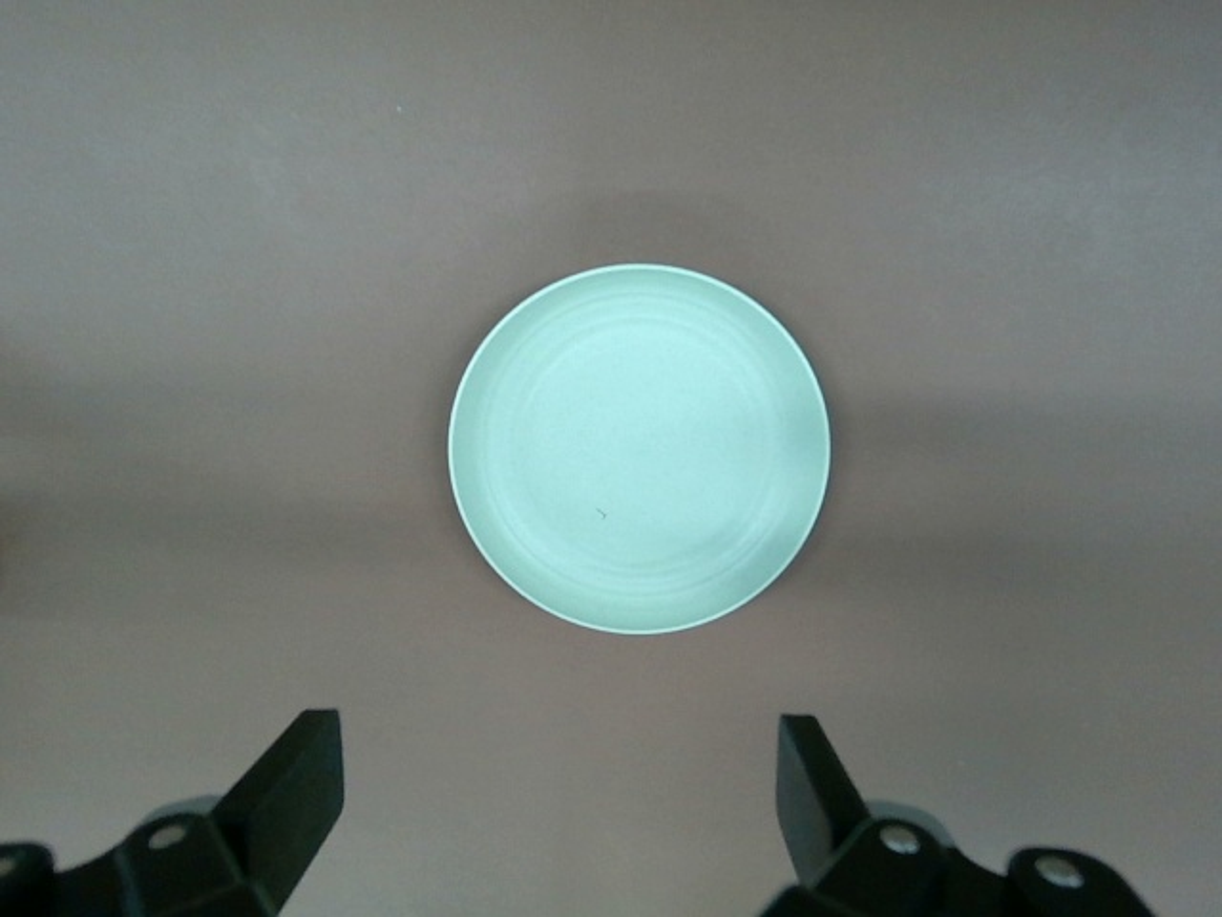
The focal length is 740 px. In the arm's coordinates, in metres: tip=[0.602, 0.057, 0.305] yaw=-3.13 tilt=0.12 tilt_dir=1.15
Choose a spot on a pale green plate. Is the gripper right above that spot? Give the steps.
Pale green plate: at (638, 421)
Where the gripper would land: (618, 449)
Offset right in the picture ≈ 0.012 m
Offset up in the picture ≈ 0.018 m
Picture right, in the arm's axes = (cos(yaw), sin(yaw)) = (cos(-3.13), sin(-3.13)) = (-1.000, -0.012)
Picture up, in the arm's axes = (-sin(yaw), cos(yaw)) = (0.012, -1.000)
Move = offset right × picture right + offset up × picture up = 0.012 × (-1.000, -0.012) + 0.018 × (0.012, -1.000) = (-0.012, -0.018) m
New position = tip + move = (0.602, 0.057) + (-0.012, -0.018) = (0.590, 0.039) m
Length of the move = √((-0.012)² + (-0.018)²) = 0.022 m
Lined up (within 0.02 m)? 0.022 ≥ 0.02, so no
